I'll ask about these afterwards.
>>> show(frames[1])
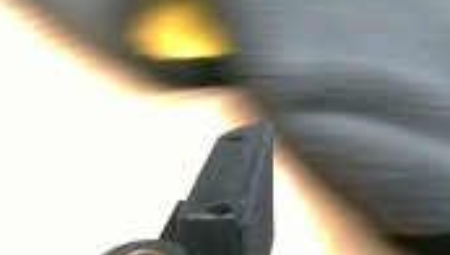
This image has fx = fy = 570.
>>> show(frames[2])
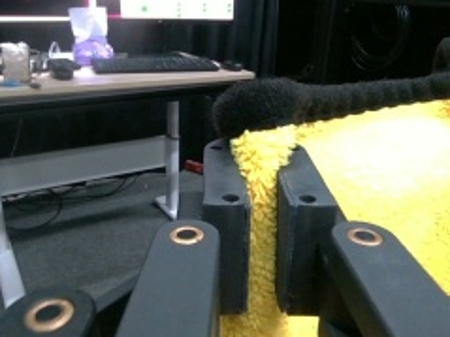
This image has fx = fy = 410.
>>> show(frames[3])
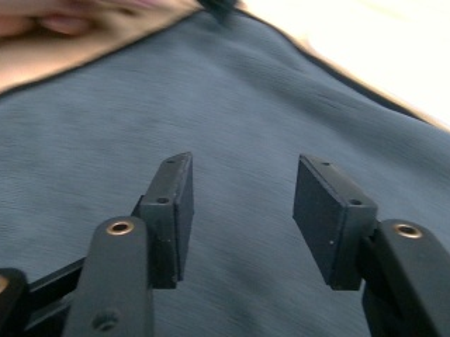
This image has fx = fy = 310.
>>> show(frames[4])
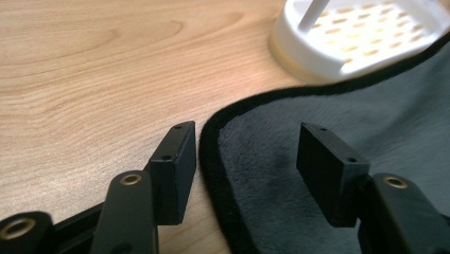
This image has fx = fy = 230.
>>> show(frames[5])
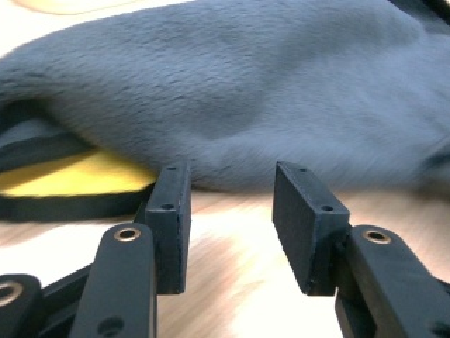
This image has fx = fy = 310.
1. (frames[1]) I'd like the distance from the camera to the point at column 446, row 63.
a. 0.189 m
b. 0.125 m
a.
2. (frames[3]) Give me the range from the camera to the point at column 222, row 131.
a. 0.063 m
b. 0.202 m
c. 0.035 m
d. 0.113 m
b.
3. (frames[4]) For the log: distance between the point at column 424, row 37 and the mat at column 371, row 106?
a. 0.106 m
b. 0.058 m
a.
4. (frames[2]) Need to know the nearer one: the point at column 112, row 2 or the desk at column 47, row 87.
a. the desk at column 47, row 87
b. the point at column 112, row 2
a.
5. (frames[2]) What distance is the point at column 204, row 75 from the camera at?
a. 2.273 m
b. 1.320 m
b.
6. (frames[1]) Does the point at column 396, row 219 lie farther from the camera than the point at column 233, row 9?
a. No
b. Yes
a.
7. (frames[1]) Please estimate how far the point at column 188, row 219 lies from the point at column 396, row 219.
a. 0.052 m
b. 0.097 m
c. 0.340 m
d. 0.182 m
b.
